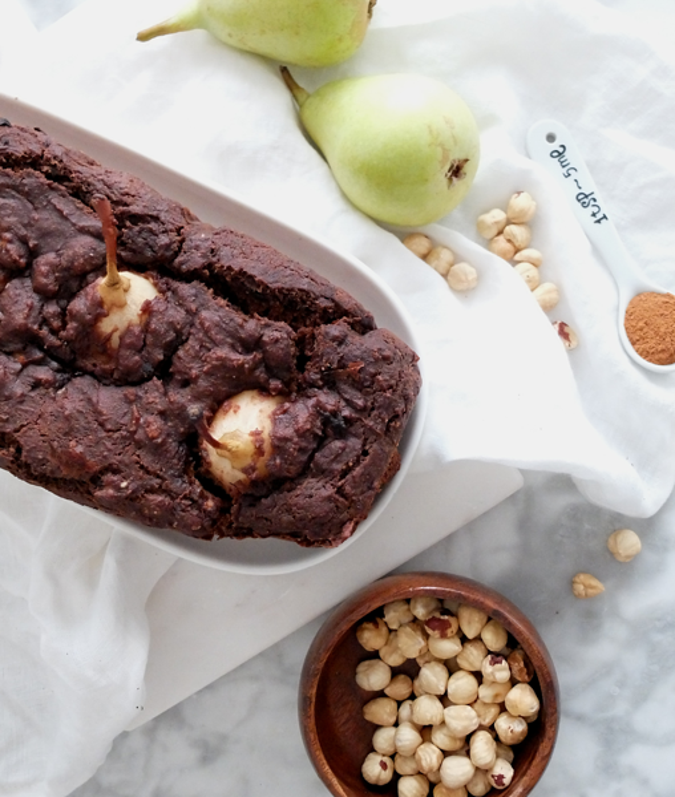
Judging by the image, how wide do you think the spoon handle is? Best guess: 0.6 inches.
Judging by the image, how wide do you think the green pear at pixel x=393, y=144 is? Best guess: 2.6 inches.
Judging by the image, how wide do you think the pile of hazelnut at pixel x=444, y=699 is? Best guess: 3.2 inches.
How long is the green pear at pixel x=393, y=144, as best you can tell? Looks like 3.8 inches.
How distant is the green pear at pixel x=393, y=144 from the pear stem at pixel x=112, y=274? About 6.0 inches.
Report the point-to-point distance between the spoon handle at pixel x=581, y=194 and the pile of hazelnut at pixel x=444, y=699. 9.9 inches
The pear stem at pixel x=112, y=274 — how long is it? Probably 1.6 inches.
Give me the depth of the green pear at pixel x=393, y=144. Somewhere near 22.0 inches.
